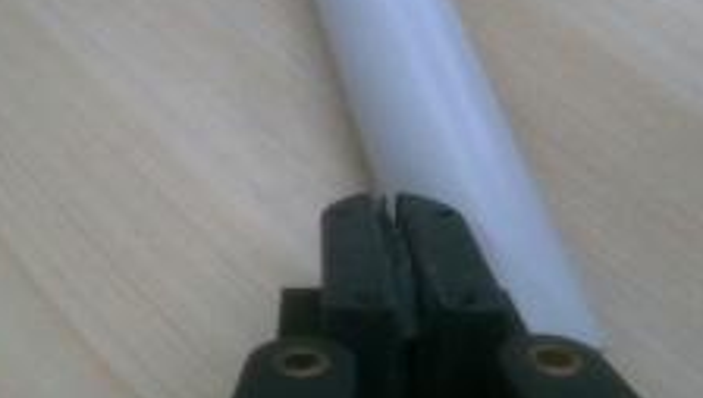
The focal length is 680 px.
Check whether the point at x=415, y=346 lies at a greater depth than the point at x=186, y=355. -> No
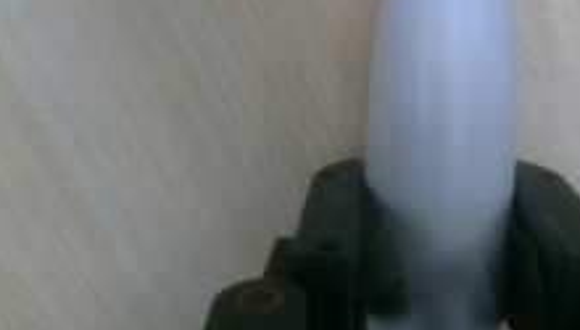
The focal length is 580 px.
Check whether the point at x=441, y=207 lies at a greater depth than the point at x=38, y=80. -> No
